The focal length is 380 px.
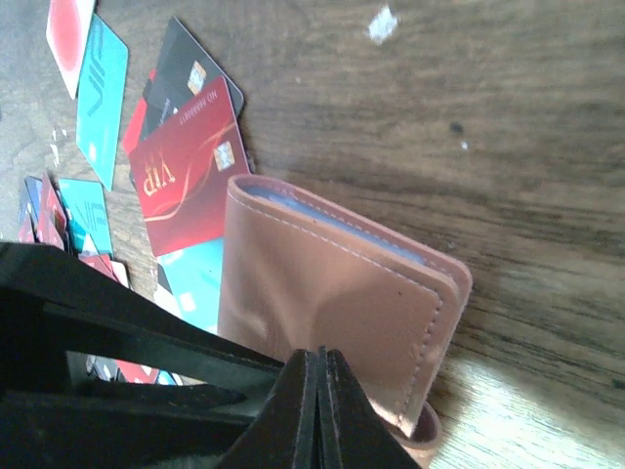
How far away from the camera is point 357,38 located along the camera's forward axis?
9.7cm

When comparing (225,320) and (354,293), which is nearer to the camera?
(354,293)

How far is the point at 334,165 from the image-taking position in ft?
0.360

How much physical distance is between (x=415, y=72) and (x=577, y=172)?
0.133ft

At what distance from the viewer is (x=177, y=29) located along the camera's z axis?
147mm

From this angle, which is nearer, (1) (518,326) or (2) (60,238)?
(1) (518,326)

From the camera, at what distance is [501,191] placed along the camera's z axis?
8.1 cm

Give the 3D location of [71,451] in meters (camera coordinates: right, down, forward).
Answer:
(-0.041, 0.038, 0.065)

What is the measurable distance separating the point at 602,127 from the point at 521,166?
0.014 m

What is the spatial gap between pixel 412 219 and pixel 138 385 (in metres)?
0.097

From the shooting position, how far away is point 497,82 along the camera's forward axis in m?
0.077

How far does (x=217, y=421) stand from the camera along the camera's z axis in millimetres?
83

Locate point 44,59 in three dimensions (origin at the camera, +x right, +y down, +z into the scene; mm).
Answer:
(-183, -120, 259)

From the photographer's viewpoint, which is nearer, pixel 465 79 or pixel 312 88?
pixel 465 79

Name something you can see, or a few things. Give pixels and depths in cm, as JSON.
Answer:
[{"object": "teal card", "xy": [101, 98], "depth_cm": 20.8}, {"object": "salmon-pink card holder", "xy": [322, 293], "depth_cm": 9.6}, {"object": "black card", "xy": [181, 73], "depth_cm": 15.0}, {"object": "red VIP card", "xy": [186, 176], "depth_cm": 16.0}]

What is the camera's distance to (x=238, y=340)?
12.4 centimetres

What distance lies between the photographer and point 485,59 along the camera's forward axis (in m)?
0.078

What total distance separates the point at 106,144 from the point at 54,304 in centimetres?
15.8
